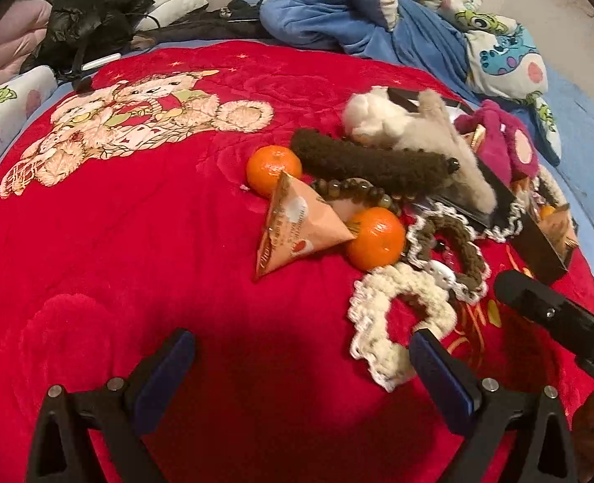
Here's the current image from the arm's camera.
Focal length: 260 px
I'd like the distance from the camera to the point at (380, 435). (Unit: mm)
93

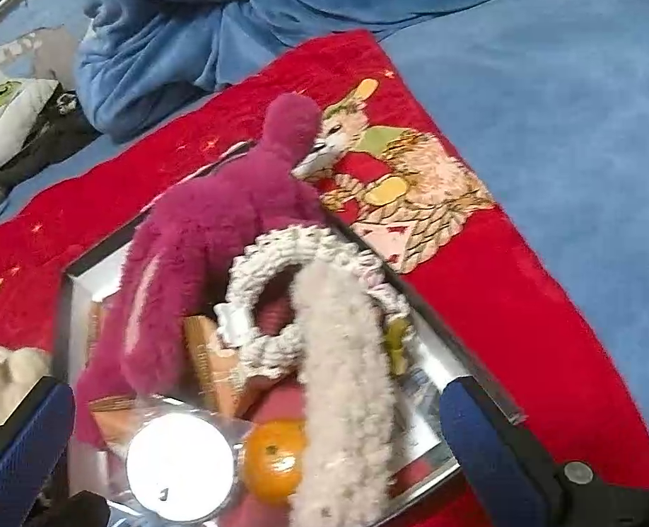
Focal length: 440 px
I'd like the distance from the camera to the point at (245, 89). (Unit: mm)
578

